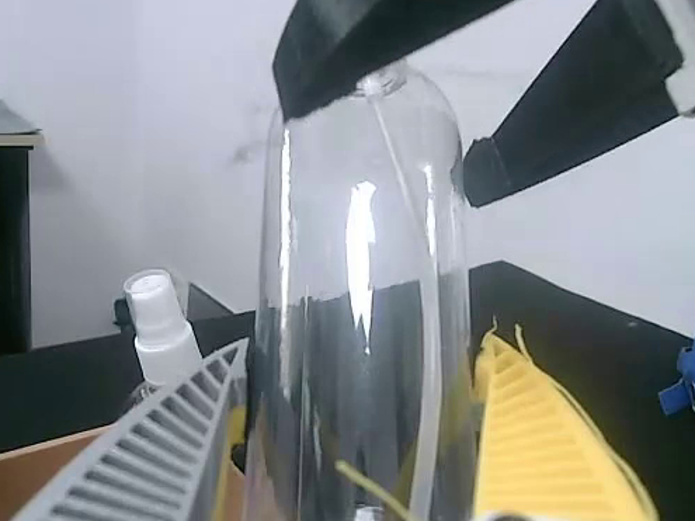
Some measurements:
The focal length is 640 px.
Taking 60 centimeters as the threshold, is the spot at (21, 306) beyond it from the camera?
(1) No
(2) Yes
2
How far away from the viewer does the spot at (166, 14) sit?
(1) 300 centimeters
(2) 140 centimeters
2
Measure the straight-line distance from the spot at (325, 42) to the spot at (66, 129).
(1) 343 centimeters
(2) 85 centimeters
(3) 170 centimeters
3
Please estimate how far the spot at (388, 341) lies from the spot at (166, 14).
(1) 79 centimeters
(2) 147 centimeters
2
